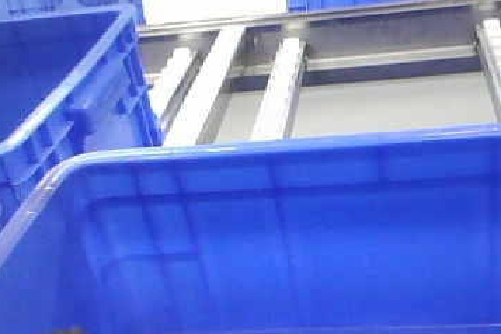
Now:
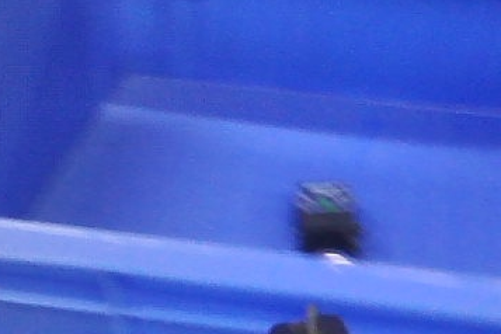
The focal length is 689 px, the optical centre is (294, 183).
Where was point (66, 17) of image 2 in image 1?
[67, 312]
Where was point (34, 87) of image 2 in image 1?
out of view
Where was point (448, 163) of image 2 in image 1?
out of view
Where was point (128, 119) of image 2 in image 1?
out of view
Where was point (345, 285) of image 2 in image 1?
out of view
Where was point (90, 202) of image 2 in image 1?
out of view
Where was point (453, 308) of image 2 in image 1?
out of view
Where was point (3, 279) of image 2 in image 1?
out of view
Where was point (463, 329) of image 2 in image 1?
out of view
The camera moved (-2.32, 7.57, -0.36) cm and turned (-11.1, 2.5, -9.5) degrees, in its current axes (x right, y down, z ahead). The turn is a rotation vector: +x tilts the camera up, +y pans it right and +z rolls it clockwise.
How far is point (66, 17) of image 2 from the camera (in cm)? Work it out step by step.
Same point in image 1: (67, 312)
Lens distortion: small
Corrected for the turn = (67, 312) rotated by (11.1, -2.5, 9.5) degrees = (29, 137)
Shift in y = 137 − 17 = 120 px
Pixels from centre = 137 − 183 = -46 px
Depth = (focal length × move down − pixels from centre × move ahead) / shift = (689 × 7.57 − (-46) × (-0.36)) / 120 = (5215.73 − 16.56) / 120 = 5199.17 / 120 = 43.3 cm
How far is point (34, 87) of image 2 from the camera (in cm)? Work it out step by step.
Same point in image 1: out of view, so can't triangulate
Depth by eye ≈ 41.4 cm
